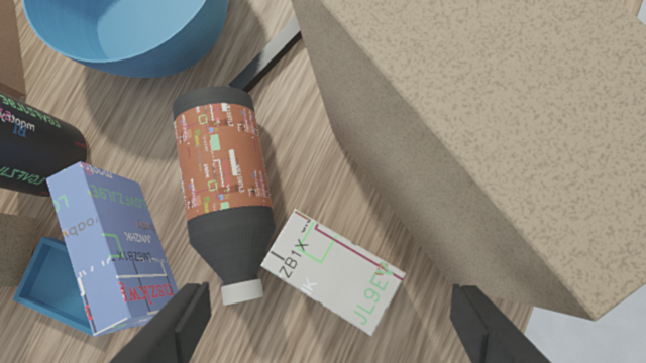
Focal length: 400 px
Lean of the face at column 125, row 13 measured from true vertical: 90 degrees
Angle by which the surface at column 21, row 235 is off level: 90 degrees
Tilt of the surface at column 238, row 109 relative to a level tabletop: 53 degrees
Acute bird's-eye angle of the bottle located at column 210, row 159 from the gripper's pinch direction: 78 degrees
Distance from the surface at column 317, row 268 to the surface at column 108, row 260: 15 cm
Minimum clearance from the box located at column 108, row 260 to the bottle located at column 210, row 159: 4 cm
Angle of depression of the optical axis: 76 degrees
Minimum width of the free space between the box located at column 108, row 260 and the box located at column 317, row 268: 10 cm
